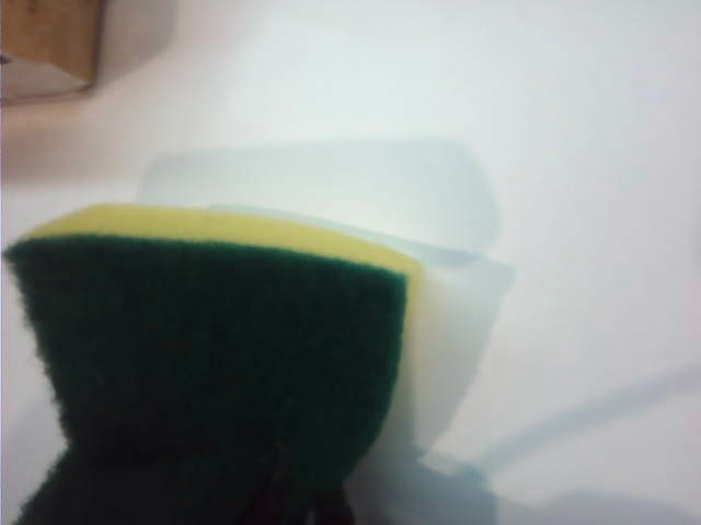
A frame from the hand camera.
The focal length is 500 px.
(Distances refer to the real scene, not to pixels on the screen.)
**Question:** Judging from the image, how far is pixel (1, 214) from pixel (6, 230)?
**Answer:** 0.5 cm

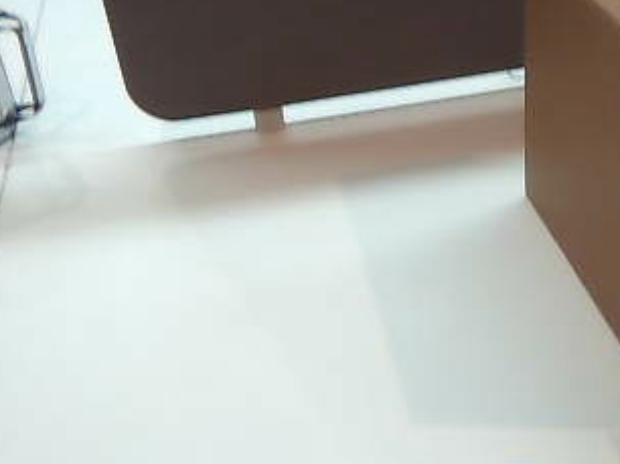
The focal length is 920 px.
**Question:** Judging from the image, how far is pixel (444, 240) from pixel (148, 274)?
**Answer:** 18.9 cm

